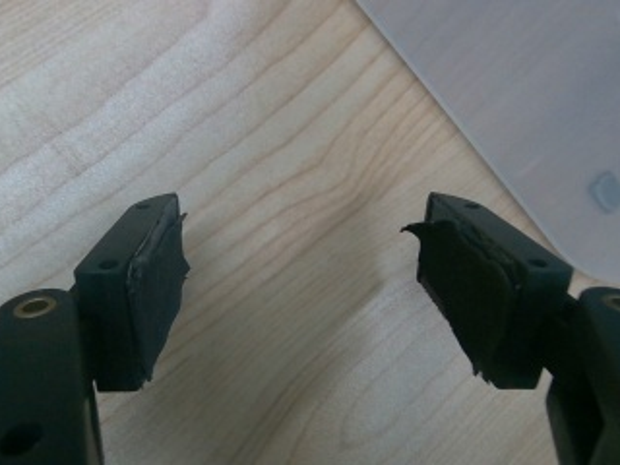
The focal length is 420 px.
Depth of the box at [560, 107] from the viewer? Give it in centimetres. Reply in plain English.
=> The photo places the box at [560, 107] at a depth of 14.2 cm.
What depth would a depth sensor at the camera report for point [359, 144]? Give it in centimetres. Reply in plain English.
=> Looking through the camera, point [359, 144] is about 12.3 cm away.
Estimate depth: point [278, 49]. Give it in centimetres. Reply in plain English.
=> The depth of point [278, 49] is 12.1 cm.
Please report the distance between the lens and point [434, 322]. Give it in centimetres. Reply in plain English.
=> The distance between the lens and point [434, 322] is 12.2 cm.
